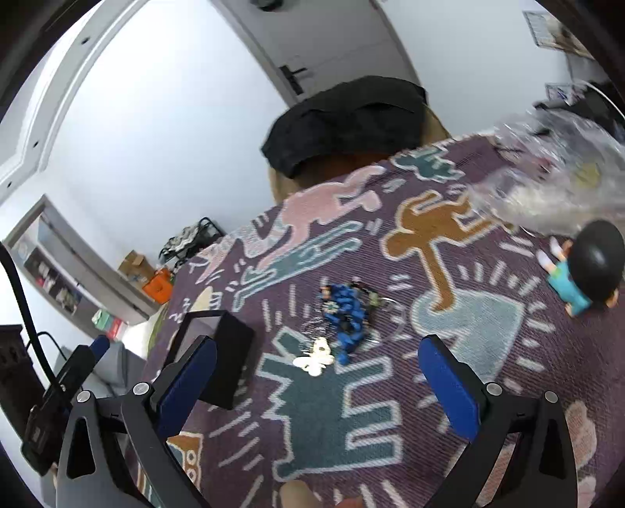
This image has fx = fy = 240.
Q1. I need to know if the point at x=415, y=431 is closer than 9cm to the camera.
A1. No.

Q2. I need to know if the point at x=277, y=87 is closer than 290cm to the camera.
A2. Yes.

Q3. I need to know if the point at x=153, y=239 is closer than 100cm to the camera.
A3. No.

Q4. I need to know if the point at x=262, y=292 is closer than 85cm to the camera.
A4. Yes.

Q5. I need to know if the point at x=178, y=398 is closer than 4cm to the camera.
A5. No.

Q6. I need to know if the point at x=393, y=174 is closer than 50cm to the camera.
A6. Yes.

